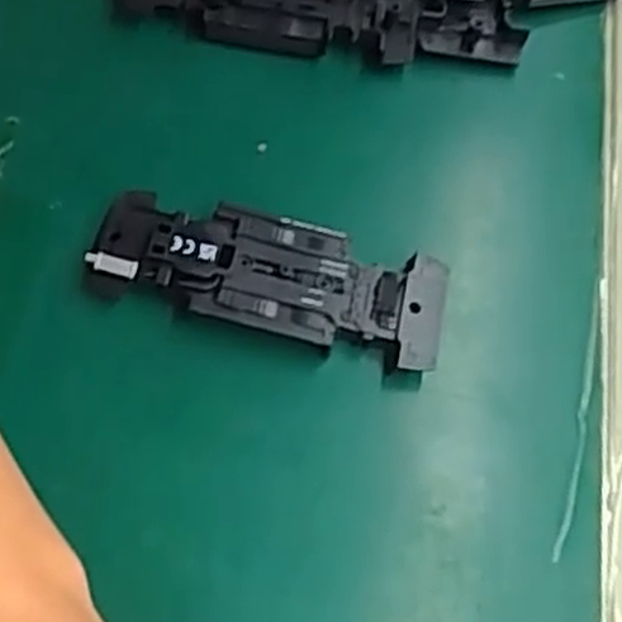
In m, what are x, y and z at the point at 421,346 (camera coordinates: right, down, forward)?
(0.038, 0.012, 0.344)

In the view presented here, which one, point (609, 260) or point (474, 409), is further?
point (609, 260)

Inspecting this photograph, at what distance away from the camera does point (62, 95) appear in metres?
0.391

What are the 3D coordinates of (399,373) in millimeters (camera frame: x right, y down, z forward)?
(31, 22, 347)

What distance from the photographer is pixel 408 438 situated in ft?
1.106

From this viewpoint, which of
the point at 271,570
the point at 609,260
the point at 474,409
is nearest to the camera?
the point at 271,570

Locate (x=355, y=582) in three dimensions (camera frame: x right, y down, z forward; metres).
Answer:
(0.014, 0.087, 0.313)

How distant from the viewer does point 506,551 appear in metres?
0.324

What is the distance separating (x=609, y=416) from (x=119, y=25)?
9.83 inches

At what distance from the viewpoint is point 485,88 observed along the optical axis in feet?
1.378

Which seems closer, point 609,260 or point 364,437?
point 364,437

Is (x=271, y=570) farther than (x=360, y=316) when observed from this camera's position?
No

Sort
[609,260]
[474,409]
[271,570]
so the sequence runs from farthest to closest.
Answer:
[609,260], [474,409], [271,570]

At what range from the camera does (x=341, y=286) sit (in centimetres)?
34.9

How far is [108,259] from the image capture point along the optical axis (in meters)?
0.337

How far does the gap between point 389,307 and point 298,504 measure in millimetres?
79

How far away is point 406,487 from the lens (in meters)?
0.329

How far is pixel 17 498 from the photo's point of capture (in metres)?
0.271

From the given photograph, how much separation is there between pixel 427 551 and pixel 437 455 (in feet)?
0.109

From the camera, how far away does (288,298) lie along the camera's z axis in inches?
13.50

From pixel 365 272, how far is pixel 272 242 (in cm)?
3.5

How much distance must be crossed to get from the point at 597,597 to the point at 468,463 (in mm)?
58

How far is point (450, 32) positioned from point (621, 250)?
11.8 cm
